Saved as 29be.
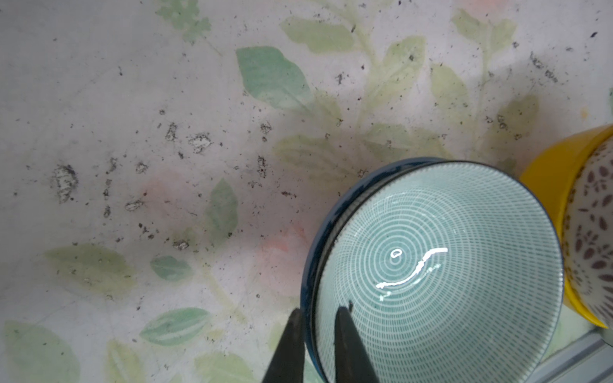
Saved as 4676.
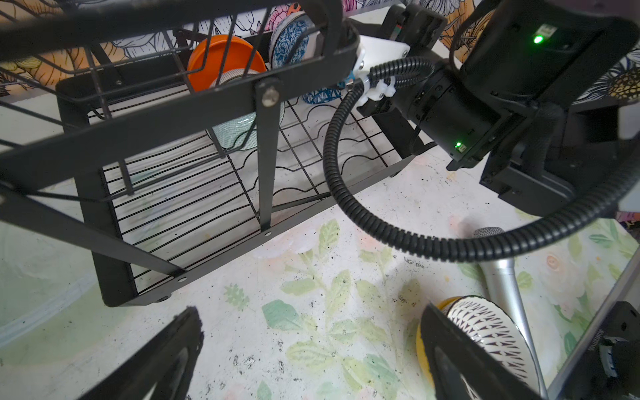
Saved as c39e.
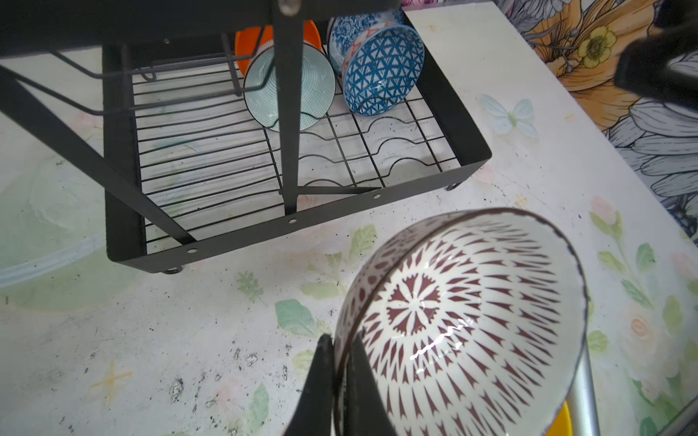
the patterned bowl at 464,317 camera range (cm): 13.9
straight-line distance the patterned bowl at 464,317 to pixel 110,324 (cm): 32.3
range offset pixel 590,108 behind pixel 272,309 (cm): 24.3
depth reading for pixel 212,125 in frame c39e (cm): 33.5
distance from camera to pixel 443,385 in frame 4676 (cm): 8.2
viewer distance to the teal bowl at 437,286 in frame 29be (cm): 14.8
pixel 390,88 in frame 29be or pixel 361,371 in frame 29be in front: pixel 361,371 in frame 29be
